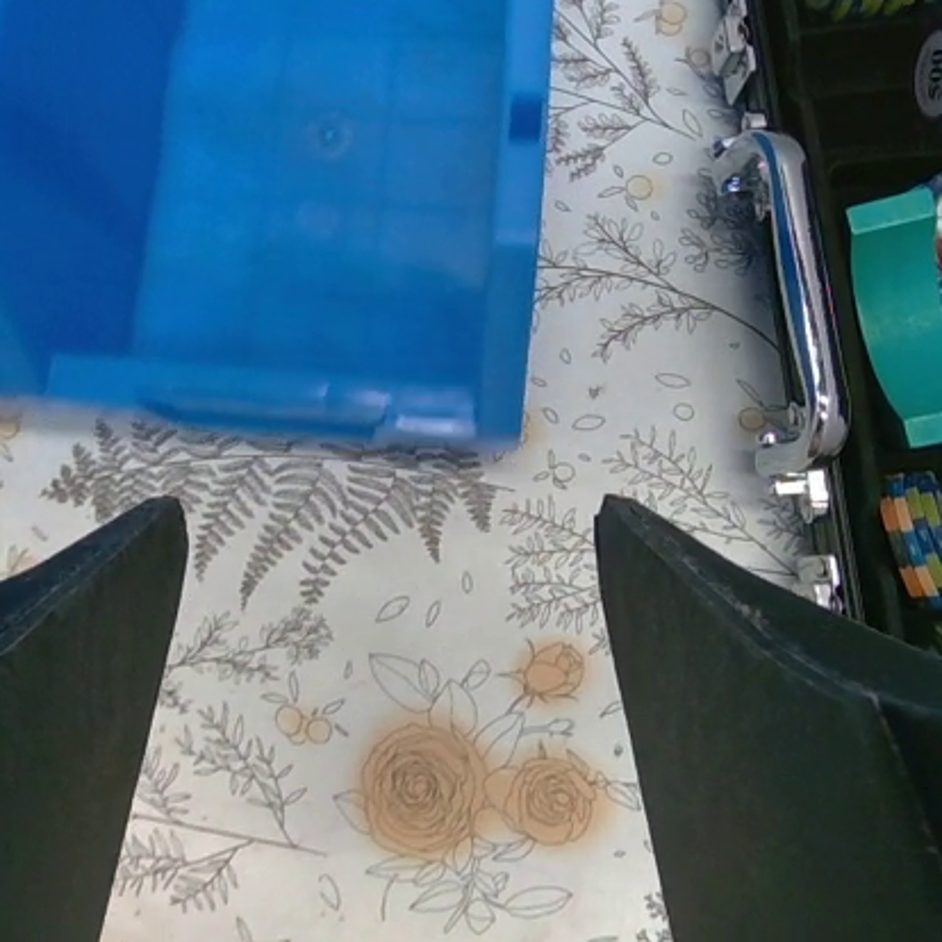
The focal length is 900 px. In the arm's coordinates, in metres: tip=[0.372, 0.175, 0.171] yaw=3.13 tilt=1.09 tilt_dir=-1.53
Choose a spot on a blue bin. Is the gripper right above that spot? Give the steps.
Blue bin: at (164, 133)
Where the gripper would land: (442, 561)
Offset right in the picture: about -0.102 m
Offset up in the picture: about 0.158 m
Picture right, in the arm's axes = (cos(yaw), sin(yaw)) = (cos(3.13), sin(3.13)) = (-1.000, 0.012)
Picture up, in the arm's axes = (-sin(yaw), cos(yaw)) = (-0.012, -1.000)
Move = offset right * picture right + offset up * picture up = -0.102 * (-1.000, 0.012) + 0.158 * (-0.012, -1.000) = (0.100, -0.159) m
Target = tip + move = (0.372, 0.175) + (0.100, -0.159) = (0.472, 0.016) m
Length of the move = sqrt(0.100^2 + (-0.159)^2) = 0.188 m
Lined up (within 0.02 m)? 0.188 >= 0.02, so no
